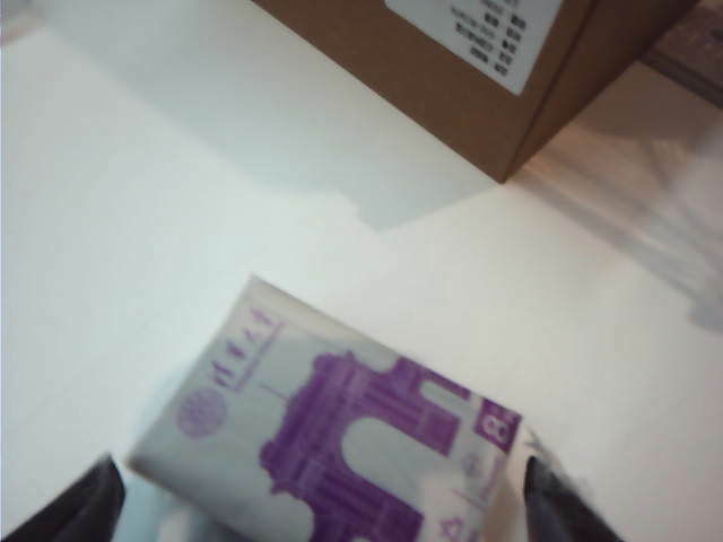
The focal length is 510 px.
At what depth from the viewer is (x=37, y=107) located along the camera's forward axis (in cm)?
18.6

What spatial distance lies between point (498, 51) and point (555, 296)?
0.268 ft

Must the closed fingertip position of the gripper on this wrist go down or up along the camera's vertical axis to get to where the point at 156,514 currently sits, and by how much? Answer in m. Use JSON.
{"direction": "down", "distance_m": 0.022}

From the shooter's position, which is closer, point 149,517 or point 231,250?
point 149,517

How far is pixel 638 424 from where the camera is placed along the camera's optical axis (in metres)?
0.155

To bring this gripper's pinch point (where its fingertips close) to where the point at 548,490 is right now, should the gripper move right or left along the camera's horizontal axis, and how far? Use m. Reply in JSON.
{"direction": "right", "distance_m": 0.040}

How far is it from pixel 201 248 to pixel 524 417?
0.370 ft

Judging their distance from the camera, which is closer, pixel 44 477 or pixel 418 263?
pixel 44 477

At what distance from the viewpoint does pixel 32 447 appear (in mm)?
131

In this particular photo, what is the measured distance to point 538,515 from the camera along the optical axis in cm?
9.2

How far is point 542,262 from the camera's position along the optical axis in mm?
181

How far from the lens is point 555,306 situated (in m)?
0.172

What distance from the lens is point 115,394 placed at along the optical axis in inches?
5.51

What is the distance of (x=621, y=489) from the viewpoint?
14.4cm

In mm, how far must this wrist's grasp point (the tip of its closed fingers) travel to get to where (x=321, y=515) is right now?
16

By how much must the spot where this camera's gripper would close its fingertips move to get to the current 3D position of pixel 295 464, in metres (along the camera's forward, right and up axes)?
(0.013, -0.007, -0.003)

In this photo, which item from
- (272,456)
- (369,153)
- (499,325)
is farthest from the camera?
(369,153)

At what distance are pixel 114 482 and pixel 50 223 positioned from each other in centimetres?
10.5

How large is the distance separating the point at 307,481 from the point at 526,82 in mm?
132

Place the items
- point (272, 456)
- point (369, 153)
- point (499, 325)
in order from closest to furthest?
point (272, 456) → point (499, 325) → point (369, 153)

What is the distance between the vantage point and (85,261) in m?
0.159

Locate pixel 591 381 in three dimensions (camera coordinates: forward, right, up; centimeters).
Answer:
(16.0, 6.8, -3.4)

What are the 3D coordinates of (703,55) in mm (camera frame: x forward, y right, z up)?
(260, 168, 110)

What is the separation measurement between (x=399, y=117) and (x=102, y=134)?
11.1 cm

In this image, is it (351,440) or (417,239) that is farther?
(417,239)

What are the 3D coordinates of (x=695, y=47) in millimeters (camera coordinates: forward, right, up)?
(262, 166, 115)

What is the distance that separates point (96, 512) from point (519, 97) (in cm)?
15.7
